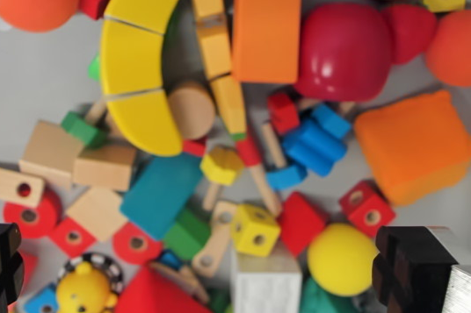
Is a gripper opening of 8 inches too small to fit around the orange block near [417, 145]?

No.

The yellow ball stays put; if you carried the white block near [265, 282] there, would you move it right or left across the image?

Right.

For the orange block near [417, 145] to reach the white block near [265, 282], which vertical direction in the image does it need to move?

Down.

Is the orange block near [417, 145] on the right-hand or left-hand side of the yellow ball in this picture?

Right.

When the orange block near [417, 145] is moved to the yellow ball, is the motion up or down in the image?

Down.

